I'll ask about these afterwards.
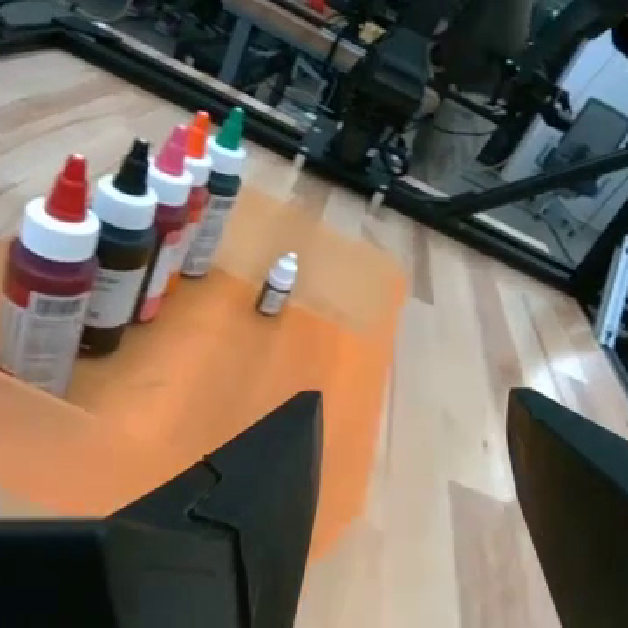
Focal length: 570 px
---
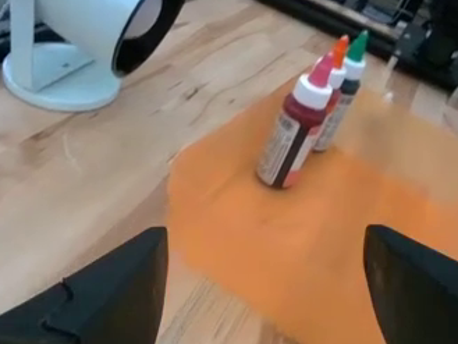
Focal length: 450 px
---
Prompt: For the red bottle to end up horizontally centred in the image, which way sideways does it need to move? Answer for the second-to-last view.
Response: right

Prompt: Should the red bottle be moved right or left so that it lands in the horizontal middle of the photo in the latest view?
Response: left

